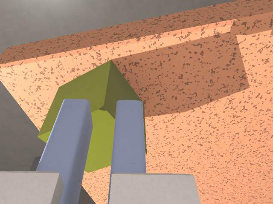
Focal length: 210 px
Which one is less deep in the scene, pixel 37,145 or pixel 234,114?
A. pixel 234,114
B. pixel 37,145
A
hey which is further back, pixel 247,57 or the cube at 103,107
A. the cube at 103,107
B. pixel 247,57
B
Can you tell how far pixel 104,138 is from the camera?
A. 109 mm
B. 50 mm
A
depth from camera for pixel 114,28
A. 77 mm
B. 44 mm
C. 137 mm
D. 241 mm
C
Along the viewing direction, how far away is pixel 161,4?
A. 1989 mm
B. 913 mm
B
